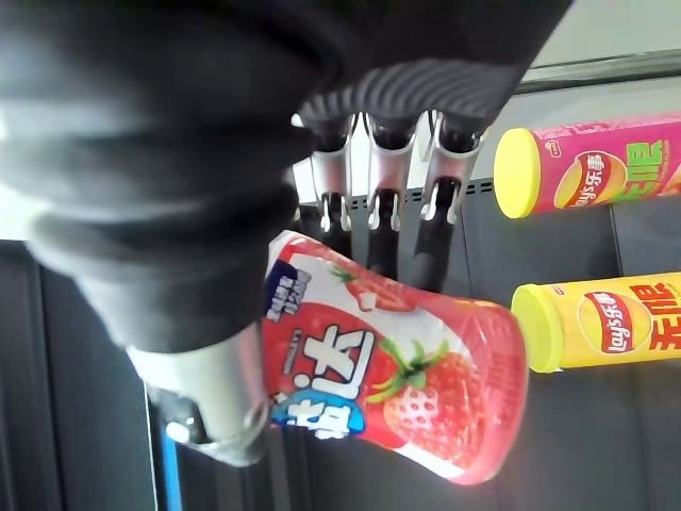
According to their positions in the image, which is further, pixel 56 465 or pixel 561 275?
pixel 56 465

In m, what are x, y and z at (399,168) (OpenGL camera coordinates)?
(0.029, 0.043, -0.140)

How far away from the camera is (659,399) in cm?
38.3

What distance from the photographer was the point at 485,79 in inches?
2.99

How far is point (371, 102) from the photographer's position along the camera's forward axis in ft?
0.260

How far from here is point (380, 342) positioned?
9.7 centimetres

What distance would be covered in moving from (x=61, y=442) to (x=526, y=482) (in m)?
0.794

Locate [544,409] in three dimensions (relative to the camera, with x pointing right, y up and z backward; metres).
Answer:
(0.292, -0.194, -0.443)

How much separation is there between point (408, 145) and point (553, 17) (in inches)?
2.91

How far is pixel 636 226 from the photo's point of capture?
0.395 meters

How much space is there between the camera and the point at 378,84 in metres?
0.072

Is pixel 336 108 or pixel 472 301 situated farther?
pixel 472 301

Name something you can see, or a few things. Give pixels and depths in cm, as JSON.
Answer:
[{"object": "red strawberry gum bottle", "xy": [415, 383], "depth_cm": 9.7}]

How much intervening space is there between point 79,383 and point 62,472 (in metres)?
0.177

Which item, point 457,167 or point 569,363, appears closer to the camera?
point 457,167

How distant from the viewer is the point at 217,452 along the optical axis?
0.081m

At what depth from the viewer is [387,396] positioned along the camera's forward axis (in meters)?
0.097

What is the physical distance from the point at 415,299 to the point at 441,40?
0.228 feet
